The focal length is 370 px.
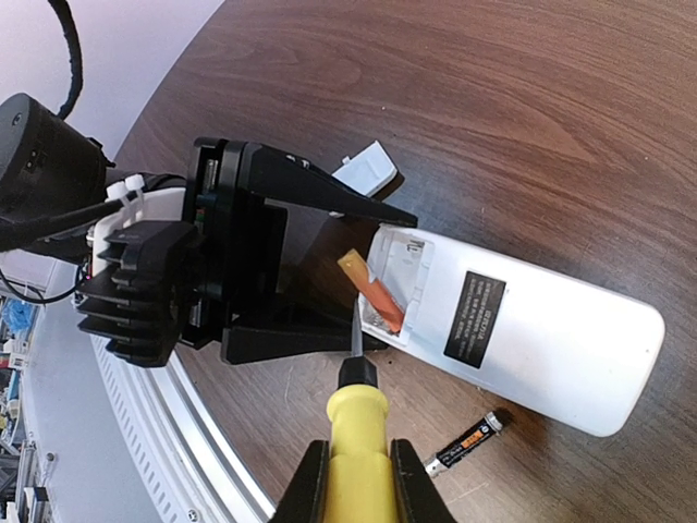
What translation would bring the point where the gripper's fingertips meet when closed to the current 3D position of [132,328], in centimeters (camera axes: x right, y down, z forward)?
(-5.7, -3.7, -1.2)

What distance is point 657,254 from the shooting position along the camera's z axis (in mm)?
132

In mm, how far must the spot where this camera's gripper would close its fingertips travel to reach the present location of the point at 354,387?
21

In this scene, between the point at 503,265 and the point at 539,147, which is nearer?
the point at 503,265

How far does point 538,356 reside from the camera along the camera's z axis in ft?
0.406

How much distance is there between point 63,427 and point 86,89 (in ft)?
1.774

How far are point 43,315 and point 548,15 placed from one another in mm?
885

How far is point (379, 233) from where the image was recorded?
17.0 centimetres

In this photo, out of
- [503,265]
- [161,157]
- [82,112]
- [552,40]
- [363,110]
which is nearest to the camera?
[503,265]

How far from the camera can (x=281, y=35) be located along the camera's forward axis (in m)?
0.348

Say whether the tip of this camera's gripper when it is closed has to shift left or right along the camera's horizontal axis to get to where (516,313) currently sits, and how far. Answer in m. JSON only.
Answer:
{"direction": "right", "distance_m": 0.060}

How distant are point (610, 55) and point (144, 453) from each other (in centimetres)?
47.4

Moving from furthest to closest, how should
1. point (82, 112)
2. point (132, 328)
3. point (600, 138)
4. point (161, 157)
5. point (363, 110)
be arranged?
point (82, 112)
point (161, 157)
point (363, 110)
point (600, 138)
point (132, 328)

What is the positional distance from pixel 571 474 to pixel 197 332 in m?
0.187

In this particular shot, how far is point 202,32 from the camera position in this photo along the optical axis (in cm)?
49.6

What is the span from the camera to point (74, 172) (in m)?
0.134

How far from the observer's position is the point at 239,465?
8.52 inches

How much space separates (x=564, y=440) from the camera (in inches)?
5.20

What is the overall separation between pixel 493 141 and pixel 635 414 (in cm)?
15.9

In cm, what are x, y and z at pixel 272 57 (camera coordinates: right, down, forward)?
(-8.4, -21.0, 33.9)

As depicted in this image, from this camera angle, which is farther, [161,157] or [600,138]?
[161,157]

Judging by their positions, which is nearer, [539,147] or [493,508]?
[493,508]

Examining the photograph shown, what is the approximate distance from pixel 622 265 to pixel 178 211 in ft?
0.668

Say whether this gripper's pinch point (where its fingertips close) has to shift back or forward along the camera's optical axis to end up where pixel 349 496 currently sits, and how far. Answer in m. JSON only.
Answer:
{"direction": "back", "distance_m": 0.027}

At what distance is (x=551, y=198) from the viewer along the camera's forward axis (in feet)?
0.546

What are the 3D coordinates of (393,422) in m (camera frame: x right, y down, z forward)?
(0.020, 0.083, 0.176)

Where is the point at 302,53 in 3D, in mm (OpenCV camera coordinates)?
(-49, -195, 312)
